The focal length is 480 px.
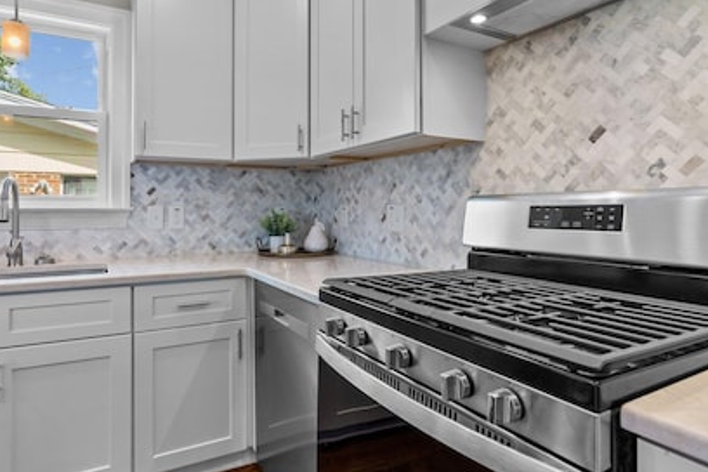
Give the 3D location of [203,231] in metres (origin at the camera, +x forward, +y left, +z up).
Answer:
(2.58, 0.83, 0.03)

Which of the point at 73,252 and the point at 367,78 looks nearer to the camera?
the point at 367,78

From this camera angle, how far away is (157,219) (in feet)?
8.05

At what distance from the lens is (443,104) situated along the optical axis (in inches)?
64.5

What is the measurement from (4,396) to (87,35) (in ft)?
5.72

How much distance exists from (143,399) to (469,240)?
1391mm

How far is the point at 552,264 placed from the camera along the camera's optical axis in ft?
4.44

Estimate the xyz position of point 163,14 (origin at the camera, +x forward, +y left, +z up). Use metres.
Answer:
(2.15, 0.89, 1.04)

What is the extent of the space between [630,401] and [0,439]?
6.32ft

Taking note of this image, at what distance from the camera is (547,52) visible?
1525mm

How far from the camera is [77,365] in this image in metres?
1.75

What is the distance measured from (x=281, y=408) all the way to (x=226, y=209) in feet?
4.14

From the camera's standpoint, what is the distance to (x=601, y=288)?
1238 millimetres

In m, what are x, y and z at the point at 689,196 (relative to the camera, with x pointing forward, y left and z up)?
(1.06, -0.71, 0.09)

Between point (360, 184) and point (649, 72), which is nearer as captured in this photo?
point (649, 72)

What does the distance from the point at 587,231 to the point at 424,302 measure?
1.66 ft

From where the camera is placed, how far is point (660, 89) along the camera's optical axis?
1248 mm

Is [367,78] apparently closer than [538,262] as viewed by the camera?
No

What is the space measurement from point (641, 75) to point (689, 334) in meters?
0.79

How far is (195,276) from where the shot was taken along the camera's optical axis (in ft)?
6.36

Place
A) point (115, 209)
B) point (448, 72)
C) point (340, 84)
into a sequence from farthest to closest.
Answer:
point (115, 209), point (340, 84), point (448, 72)

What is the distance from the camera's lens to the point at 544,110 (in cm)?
154

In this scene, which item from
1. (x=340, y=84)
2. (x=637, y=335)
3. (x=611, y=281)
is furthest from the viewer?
(x=340, y=84)
